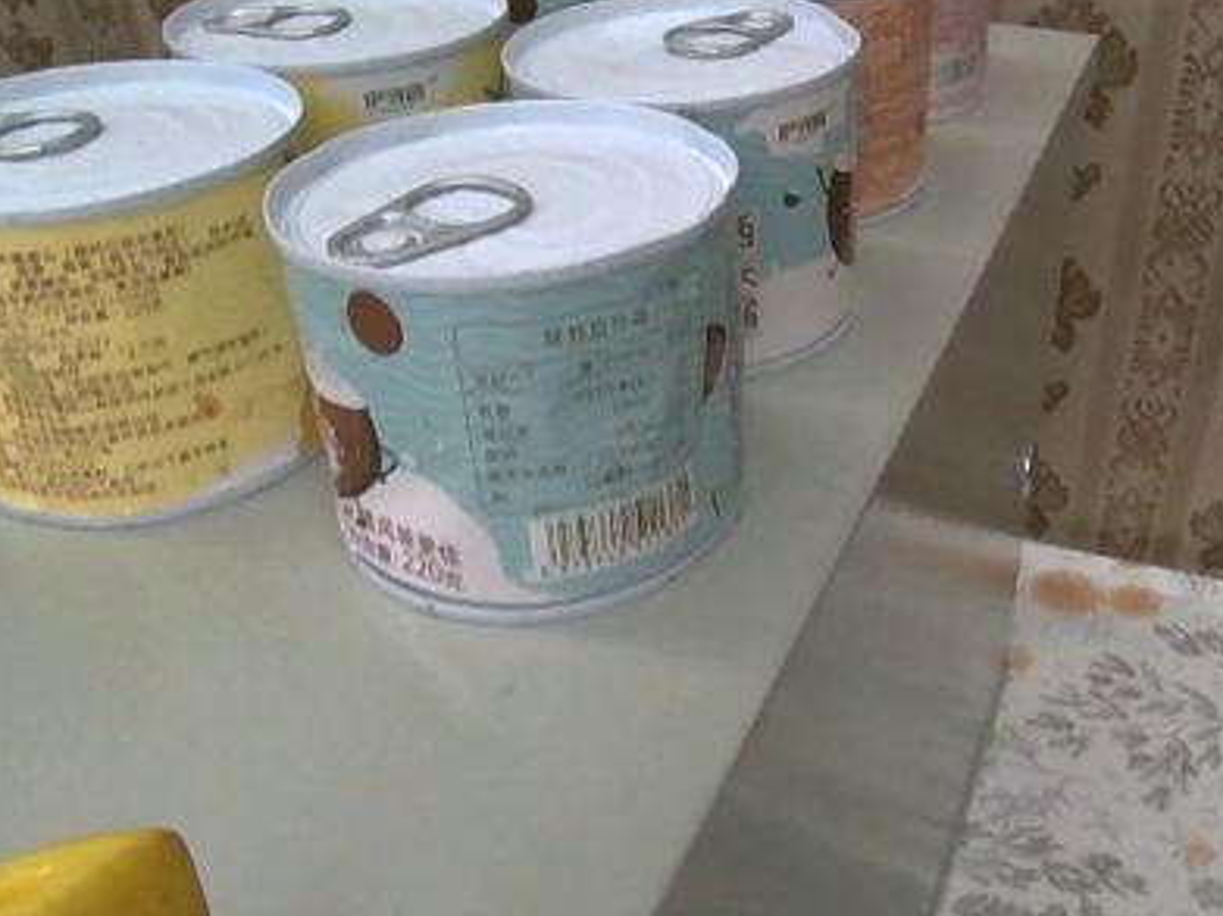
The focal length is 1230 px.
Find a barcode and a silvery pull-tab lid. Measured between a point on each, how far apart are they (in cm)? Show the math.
Barcode: pixel (595, 539), depth ≈ 19.5 cm
Silvery pull-tab lid: pixel (395, 236), depth ≈ 18.2 cm
Difference across the image ≈ 5.4 cm
Depth difference = 19.5 - 18.2 = 1.3 cm
Straight-line distance = √(difference across the image² + depth difference²) = √(5.4² + 1.3²) = 5.6 cm
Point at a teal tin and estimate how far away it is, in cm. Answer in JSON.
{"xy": [514, 292], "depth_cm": 16.8}
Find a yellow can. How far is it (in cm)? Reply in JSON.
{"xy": [60, 220], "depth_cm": 19.0}
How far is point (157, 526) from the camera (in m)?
0.220
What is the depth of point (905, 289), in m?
0.295
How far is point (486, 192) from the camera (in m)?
0.197
